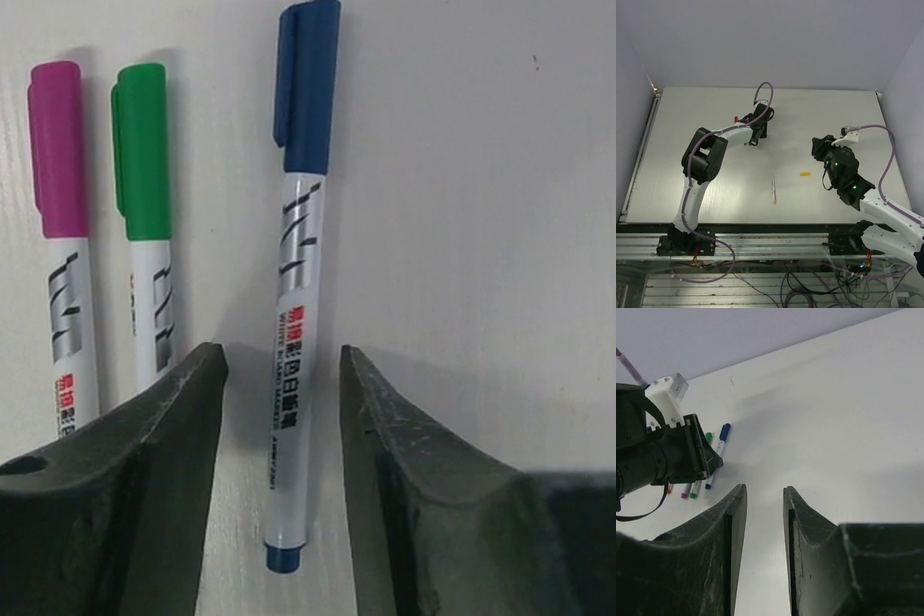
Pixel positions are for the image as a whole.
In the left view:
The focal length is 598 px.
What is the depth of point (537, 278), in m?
0.15
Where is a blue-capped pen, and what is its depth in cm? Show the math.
Position in the image: (297, 284)
Endpoints: (275, 570), (310, 0)
Apparent span = sqrt((310 - 275)^2 + (570 - 0)^2) = 571 px
Real span ≈ 14.2 cm
Distance = focal length * real span / apparent span = 598 * 14.2 / 571 = 14.9 cm
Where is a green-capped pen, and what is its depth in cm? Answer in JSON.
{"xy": [150, 223], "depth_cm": 14.6}
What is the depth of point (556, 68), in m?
0.15
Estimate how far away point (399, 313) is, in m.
0.15
